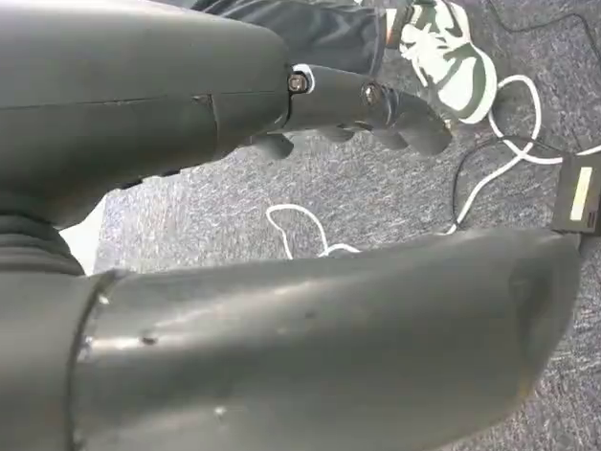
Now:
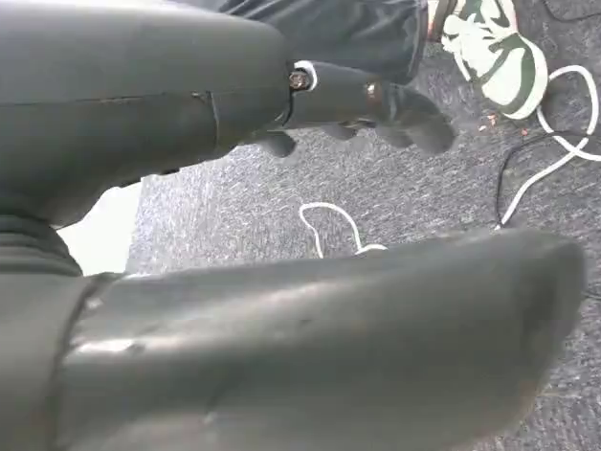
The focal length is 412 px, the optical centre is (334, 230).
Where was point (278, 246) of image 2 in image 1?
[247, 247]
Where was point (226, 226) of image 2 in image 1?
[195, 227]
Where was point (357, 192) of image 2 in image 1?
[323, 194]
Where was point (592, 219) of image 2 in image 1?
[537, 218]
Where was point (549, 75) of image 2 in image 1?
[498, 83]
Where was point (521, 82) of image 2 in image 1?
[473, 89]
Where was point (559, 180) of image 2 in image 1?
[508, 181]
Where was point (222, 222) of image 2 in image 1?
[191, 224]
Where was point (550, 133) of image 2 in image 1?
[500, 137]
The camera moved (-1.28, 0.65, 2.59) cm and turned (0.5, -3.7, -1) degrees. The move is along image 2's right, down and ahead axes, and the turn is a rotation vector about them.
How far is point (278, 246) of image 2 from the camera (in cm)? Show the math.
Match in image 1: (247, 247)
Lens distortion: small
With the camera's turn undone = (247, 247) rotated by (-0.5, 3.7, 1) degrees = (274, 249)
Disparity in x = 274 - 278 = -4 px, too small to triangulate
Estimated depth ~ 91.8 cm
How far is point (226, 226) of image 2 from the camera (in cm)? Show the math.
Match in image 1: (195, 227)
Lens distortion: small
With the camera's turn undone = (195, 227) rotated by (-0.5, 3.7, 1) degrees = (224, 228)
Disparity in x = 224 - 226 = -2 px, too small to triangulate
Estimated depth ~ 107.5 cm
